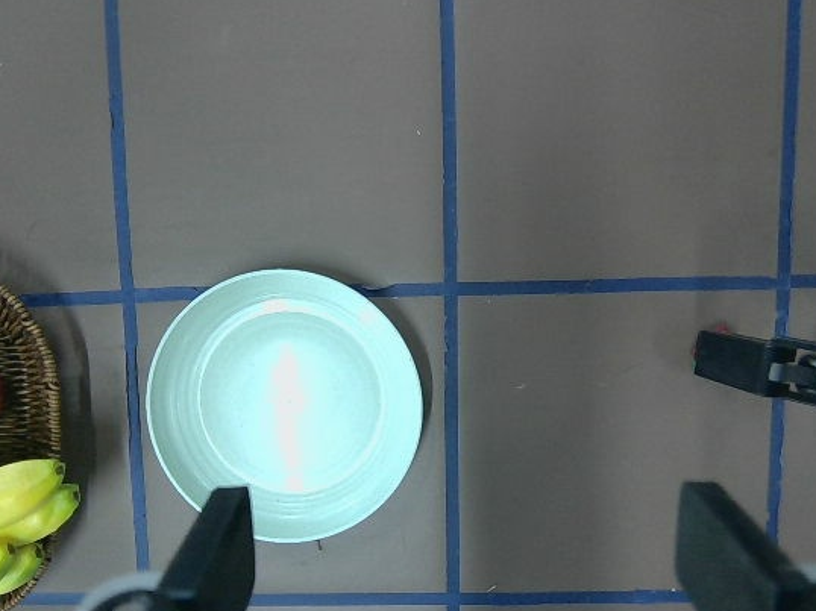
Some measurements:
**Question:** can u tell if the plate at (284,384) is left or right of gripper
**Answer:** Left

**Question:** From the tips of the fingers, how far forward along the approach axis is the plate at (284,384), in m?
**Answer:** Roughly 0.352m

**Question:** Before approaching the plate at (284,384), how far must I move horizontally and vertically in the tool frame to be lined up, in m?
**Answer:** 0.114m to the left and 0.077m down

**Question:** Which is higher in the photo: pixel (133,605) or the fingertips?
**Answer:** The fingertips

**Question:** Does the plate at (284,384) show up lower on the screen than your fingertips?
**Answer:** No

